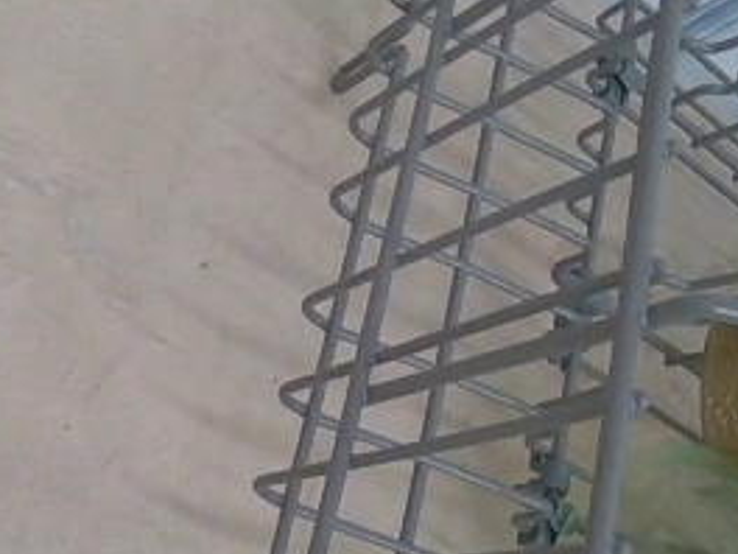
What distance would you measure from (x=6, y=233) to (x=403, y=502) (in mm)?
163

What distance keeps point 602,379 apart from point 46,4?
252 mm

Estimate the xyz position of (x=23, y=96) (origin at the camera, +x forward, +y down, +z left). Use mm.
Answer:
(329, -55, 105)

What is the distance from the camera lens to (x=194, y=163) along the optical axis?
0.365m

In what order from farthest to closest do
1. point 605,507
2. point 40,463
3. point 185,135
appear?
1. point 185,135
2. point 40,463
3. point 605,507

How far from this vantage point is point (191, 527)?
1.058ft

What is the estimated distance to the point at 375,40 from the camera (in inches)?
16.89

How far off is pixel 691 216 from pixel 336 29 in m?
0.211

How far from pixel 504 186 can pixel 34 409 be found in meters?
0.227

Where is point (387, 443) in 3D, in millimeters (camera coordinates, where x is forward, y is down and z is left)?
(366, 56, -6)

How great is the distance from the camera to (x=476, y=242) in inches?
17.05

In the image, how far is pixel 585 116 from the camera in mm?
510

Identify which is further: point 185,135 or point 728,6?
point 728,6

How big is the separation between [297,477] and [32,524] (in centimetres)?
8.5

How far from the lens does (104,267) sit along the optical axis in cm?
33.0

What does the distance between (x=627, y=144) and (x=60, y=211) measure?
29.1 centimetres

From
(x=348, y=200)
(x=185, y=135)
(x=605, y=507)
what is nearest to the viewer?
(x=605, y=507)

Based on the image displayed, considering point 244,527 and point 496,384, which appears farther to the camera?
point 496,384

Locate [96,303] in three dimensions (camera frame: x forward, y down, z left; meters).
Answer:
(0.324, 0.008, 0.082)

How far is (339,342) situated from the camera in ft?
1.256

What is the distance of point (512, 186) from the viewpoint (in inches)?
18.19

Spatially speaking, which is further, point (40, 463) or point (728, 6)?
point (728, 6)

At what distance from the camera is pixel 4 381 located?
29.7cm
